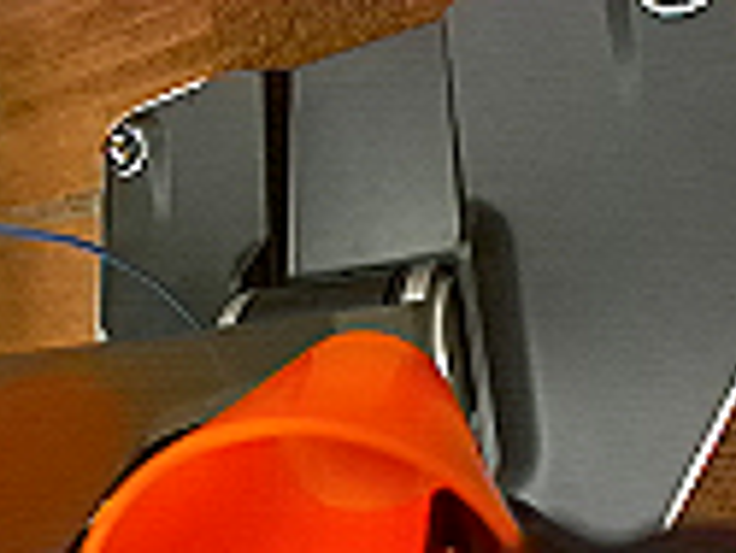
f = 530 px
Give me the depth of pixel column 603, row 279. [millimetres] 367 mm
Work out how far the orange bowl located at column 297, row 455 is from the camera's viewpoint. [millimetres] 170 mm
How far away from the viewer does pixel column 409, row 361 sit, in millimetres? 167 mm
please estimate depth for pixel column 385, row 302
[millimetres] 340 mm
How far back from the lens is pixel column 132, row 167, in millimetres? 588 mm
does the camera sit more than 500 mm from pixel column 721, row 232 no
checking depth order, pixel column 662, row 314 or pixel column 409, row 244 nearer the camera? pixel column 662, row 314
